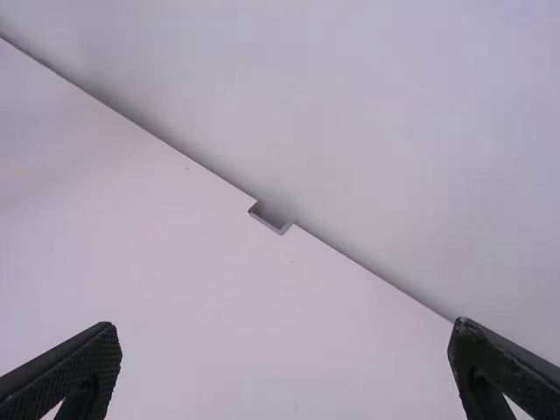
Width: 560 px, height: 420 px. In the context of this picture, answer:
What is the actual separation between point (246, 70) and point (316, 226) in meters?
0.239

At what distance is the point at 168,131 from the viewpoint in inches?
23.16

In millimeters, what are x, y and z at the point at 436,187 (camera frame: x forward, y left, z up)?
(382, -173, 29)

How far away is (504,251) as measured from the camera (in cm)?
38.1

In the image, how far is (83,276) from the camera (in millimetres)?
401

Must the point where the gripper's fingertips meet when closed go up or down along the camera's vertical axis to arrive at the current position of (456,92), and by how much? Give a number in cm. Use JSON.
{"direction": "up", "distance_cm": 14.8}

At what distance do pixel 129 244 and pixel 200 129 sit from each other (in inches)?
8.31

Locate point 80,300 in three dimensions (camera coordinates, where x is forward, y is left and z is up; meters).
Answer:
(0.382, 0.226, -0.097)

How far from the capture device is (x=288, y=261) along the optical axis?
18.54 inches

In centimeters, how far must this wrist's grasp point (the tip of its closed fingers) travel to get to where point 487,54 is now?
31.1

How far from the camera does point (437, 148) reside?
35.6cm

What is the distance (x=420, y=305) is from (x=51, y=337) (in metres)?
0.444

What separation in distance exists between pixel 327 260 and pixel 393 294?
10.0 centimetres

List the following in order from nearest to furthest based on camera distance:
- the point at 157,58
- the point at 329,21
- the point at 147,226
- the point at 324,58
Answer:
the point at 329,21, the point at 324,58, the point at 147,226, the point at 157,58

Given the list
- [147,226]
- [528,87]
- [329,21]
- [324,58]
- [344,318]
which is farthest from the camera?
[147,226]

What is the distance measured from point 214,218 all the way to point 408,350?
0.308m

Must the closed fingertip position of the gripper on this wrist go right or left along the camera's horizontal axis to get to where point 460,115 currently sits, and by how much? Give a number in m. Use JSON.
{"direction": "right", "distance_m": 0.172}

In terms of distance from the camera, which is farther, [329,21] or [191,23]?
[191,23]

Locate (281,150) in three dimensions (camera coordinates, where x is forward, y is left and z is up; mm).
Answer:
(475, 0, 87)

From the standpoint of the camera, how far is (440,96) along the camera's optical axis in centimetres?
32.7

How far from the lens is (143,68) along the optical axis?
0.532 meters

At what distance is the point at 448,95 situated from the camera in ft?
1.058

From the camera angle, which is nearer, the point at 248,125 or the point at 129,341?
the point at 129,341

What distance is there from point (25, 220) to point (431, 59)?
1.647ft

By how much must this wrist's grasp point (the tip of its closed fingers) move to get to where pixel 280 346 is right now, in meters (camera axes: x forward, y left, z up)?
(0.299, 0.001, -0.117)

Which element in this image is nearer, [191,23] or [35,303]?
[35,303]

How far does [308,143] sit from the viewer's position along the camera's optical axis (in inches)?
17.47
